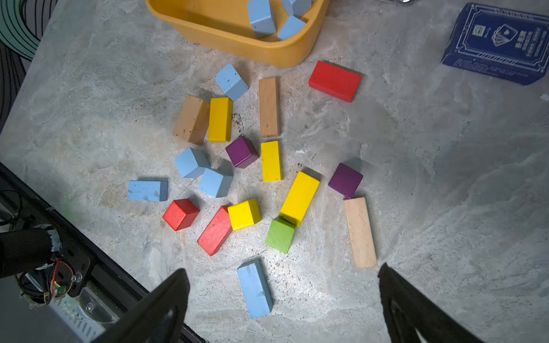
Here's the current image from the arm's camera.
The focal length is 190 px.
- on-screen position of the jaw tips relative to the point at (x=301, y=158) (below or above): below
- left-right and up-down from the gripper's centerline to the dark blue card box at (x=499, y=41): right 234 mm, up 110 mm
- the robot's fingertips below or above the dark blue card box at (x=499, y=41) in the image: below
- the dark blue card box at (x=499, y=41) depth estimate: 206 mm
